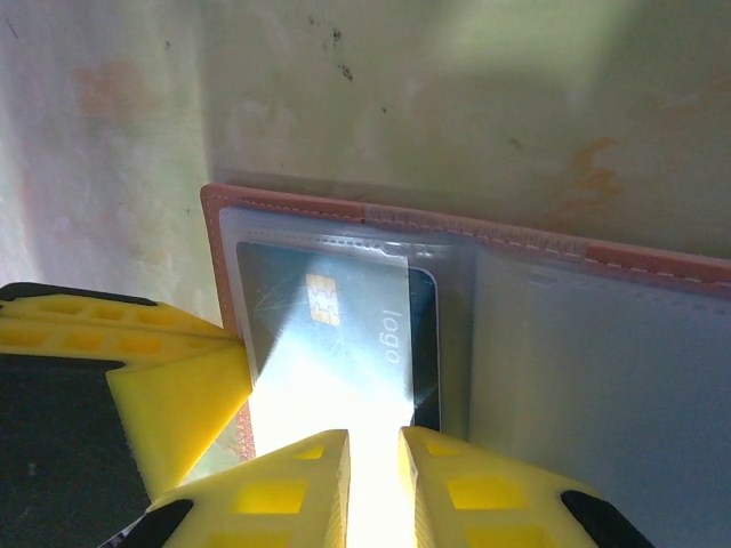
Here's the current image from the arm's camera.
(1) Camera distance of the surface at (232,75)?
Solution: Roughly 0.109 meters.
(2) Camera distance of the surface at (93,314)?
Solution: Roughly 0.121 meters.
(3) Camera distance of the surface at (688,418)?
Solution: Roughly 0.063 meters.
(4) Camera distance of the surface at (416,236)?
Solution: Roughly 0.083 meters.
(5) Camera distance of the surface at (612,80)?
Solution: Roughly 0.060 meters.
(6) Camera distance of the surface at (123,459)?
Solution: Roughly 0.097 meters.
